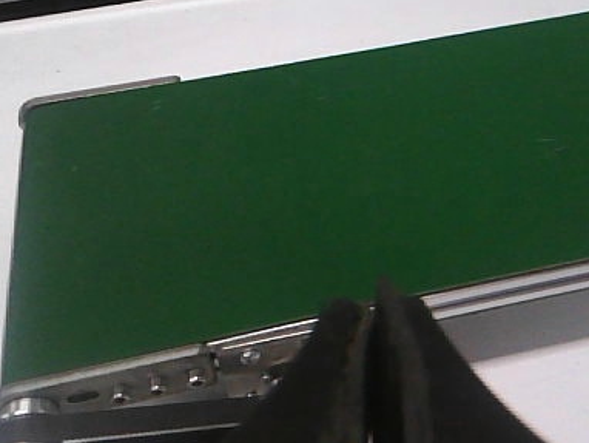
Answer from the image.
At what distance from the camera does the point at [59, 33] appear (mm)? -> Around 531 millimeters.
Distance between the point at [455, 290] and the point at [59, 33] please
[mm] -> Around 355 millimeters.
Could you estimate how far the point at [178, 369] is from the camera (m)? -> Around 0.302 meters.
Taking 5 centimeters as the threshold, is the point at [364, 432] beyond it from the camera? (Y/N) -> Y.
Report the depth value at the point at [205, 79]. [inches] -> Around 15.4 inches.
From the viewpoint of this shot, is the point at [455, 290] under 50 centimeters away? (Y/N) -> Y.
